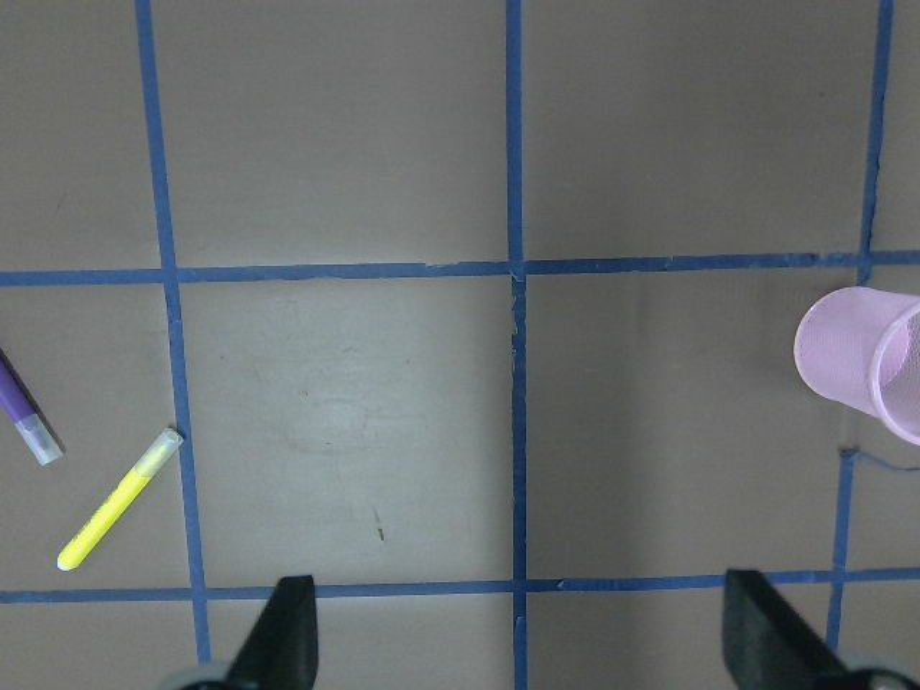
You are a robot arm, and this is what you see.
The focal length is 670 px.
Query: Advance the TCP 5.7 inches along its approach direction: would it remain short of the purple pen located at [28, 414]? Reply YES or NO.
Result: YES
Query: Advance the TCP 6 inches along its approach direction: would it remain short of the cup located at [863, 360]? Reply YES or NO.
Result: YES
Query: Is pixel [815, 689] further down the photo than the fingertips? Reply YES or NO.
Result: YES.
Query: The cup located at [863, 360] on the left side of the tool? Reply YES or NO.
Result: NO
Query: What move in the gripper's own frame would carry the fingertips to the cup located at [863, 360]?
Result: You'd move 21.8 centimetres right, 2.4 centimetres up and 23.3 centimetres forward.
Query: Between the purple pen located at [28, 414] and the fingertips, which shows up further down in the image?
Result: The fingertips are further down in the image.
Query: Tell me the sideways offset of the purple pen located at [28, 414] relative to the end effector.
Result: Maybe 32.4 centimetres left.
